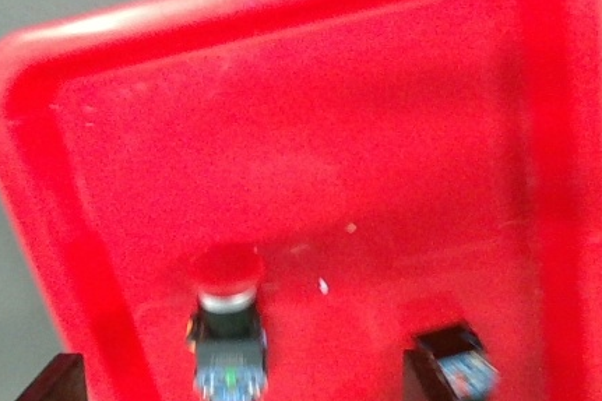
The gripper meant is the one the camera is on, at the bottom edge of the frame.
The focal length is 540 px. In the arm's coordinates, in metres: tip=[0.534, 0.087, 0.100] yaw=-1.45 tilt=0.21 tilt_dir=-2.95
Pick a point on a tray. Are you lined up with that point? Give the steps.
Tray: pixel (27, 147)
Going straight down, the gripper lands at: (256, 240)
Error right in the image ~ -0.099 m
Error up in the image ~ 0.054 m
Image right, in the arm's axes = (cos(yaw), sin(yaw)) = (cos(-1.45), sin(-1.45)) = (0.121, -0.993)
Image up, in the arm's axes = (-sin(yaw), cos(yaw)) = (0.993, 0.121)
Move = error right * image right + error up * image up = -0.099 * (0.121, -0.993) + 0.054 * (0.993, 0.121) = (0.042, 0.105) m
New position = tip + move = (0.534, 0.087) + (0.042, 0.105) = (0.576, 0.192) m
Length of the move = sqrt(0.042**2 + 0.105**2) = 0.113 m
Lined up (within 0.02 m)? 0.113 >= 0.02, so no
